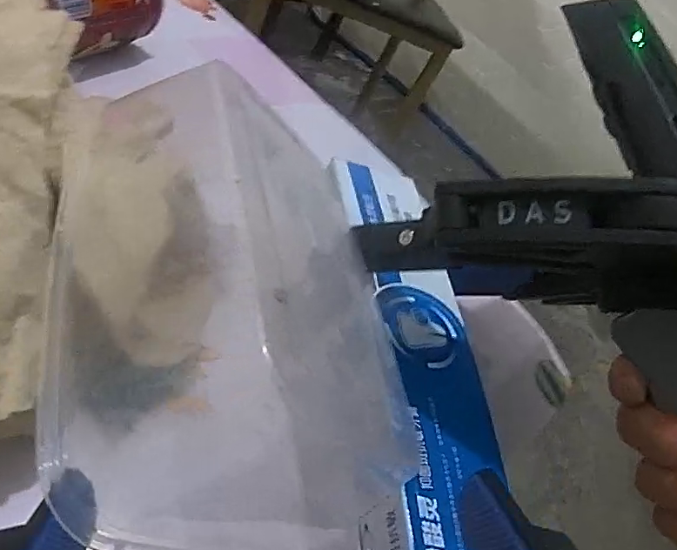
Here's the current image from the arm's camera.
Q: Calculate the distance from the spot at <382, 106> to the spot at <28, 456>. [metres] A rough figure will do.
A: roughly 1.53 metres
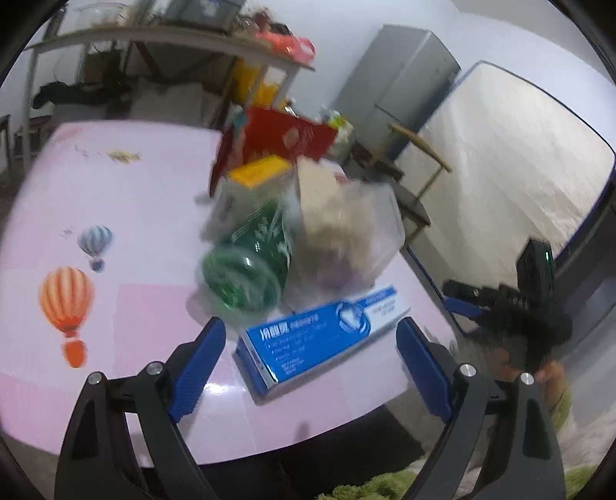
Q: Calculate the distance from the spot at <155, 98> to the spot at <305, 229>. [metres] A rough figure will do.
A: roughly 1.22 metres
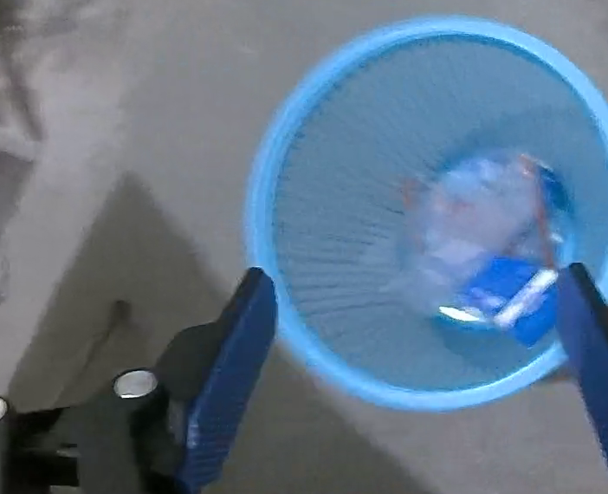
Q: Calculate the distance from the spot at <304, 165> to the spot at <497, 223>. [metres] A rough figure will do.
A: roughly 0.17 metres
